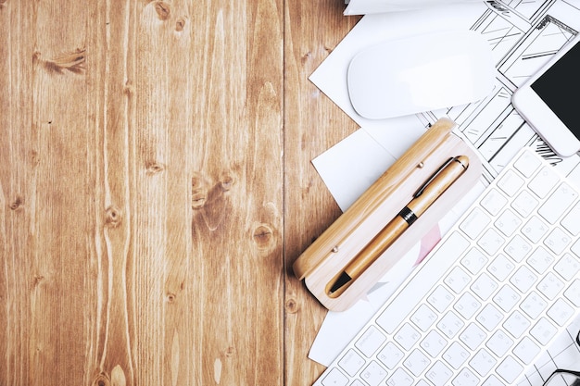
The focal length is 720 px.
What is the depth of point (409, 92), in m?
0.545
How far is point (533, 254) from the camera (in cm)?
56.5
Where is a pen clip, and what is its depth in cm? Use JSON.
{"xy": [433, 177], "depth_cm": 54.3}
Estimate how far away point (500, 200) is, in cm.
56.6
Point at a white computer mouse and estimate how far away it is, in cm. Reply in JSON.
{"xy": [420, 73], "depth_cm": 54.4}
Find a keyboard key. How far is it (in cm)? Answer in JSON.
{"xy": [423, 280], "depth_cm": 56.6}
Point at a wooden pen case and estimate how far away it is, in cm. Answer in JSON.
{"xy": [382, 213], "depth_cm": 53.9}
